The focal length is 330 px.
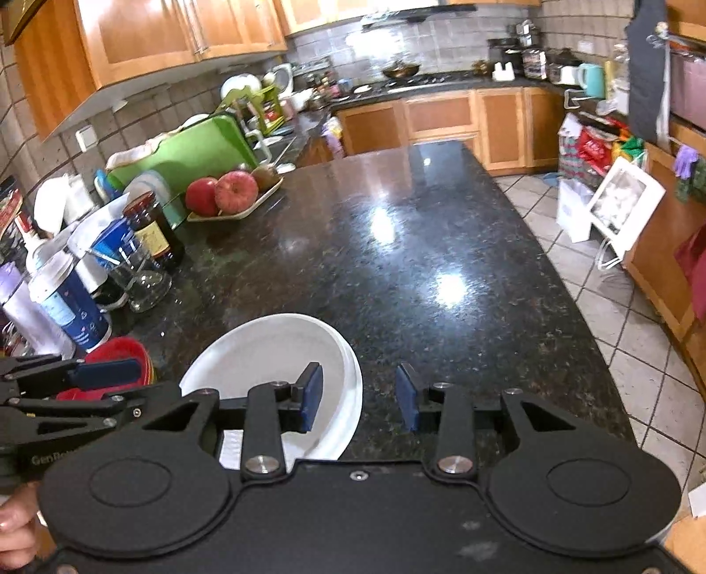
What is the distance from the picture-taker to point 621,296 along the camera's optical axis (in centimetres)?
136.8

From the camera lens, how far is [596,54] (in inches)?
52.31

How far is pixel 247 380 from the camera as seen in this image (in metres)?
0.20

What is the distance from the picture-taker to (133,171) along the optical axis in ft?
2.11

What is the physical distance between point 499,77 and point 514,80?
0.12m

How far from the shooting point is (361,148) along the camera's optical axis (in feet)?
8.11

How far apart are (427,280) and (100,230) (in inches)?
22.07

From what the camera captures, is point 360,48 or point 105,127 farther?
point 360,48

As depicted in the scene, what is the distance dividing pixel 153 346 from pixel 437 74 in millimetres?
2949

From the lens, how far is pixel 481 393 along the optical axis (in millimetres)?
226

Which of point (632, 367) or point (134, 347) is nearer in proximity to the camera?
point (134, 347)

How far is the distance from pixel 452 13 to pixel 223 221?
2.89 meters

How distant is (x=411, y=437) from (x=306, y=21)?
287.5 centimetres

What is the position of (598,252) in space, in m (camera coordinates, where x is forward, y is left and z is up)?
(1.551, -1.367, 0.217)

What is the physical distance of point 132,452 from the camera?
49 millimetres

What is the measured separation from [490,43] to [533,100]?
73.1 centimetres

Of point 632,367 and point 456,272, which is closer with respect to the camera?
point 456,272

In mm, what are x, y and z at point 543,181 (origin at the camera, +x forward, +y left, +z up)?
(2396, -1543, 928)

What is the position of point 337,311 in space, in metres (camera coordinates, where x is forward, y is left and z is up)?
(0.326, 0.025, -0.021)

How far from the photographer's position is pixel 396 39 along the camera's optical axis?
2270 mm

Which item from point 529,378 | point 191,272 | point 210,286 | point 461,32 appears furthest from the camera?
point 461,32

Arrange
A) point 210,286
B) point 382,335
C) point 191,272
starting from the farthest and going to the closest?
point 191,272
point 210,286
point 382,335

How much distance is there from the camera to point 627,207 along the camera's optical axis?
1060 mm
